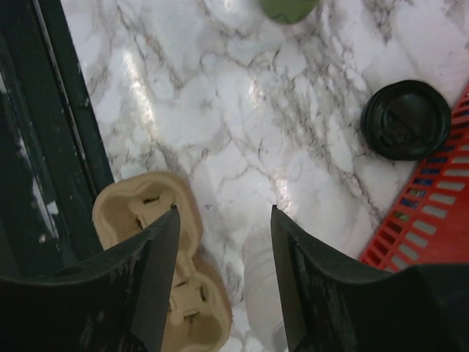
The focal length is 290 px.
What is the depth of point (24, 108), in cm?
36.2
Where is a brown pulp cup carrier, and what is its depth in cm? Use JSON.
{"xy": [129, 204], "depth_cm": 33.6}
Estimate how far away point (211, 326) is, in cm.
33.4
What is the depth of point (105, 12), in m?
0.352
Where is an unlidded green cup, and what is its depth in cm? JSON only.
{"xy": [283, 11], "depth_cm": 31.7}
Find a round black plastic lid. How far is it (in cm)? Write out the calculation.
Pixel: (406, 117)
Endpoints: (405, 81), (405, 159)
Apparent size = 159 - 81 = 78 px
Physical size ~ 9.3 cm
Depth = focal length * physical size / apparent size = 290 * 9.3 / 78 = 34.6 cm
